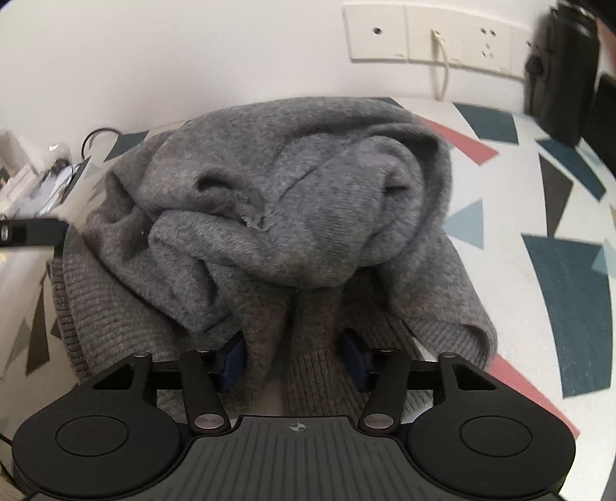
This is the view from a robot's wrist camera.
Q1. Camera distance of the surface at 499,65 (mm)? No need to be exact. Just the number.
A1. 279

Q2. Looking at this photo, is the surface at 527,299 or the surface at 370,52 farther from where the picture was taken?
A2. surface at 370,52

Q3. Estimate the distance from the camera to the surface at 134,288. Measure in mm. No need to be exact. Just the number.
A3. 143

